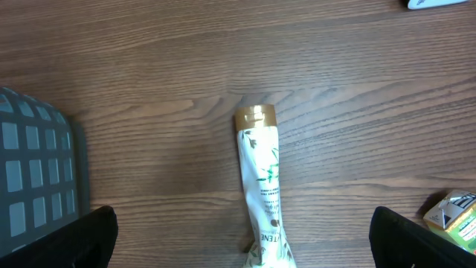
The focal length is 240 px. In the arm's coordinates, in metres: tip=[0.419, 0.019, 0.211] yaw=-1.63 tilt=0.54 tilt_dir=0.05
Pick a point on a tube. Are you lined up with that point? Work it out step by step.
Tube: at (259, 185)
Where the gripper would land: (248, 178)
Gap right in the image ≈ 0.012 m
Gap up in the image ≈ -0.007 m
Image right, in the arm's axes = (cos(yaw), sin(yaw)) = (cos(-1.63), sin(-1.63)) = (-0.059, -0.998)
Image up, in the arm's axes = (-sin(yaw), cos(yaw)) = (0.998, -0.059)
Move = gap right * image right + gap up * image up = 0.012 * (-0.059, -0.998) + (-0.007) * (0.998, -0.059) = (-0.008, -0.012) m
Target = tip + move = (0.419, 0.019) + (-0.008, -0.012) = (0.411, 0.007) m
Length of the move = sqrt((-0.008)^2 + (-0.012)^2) = 0.014 m
Lined up (within 0.02 m)? 0.014 < 0.02, so yes
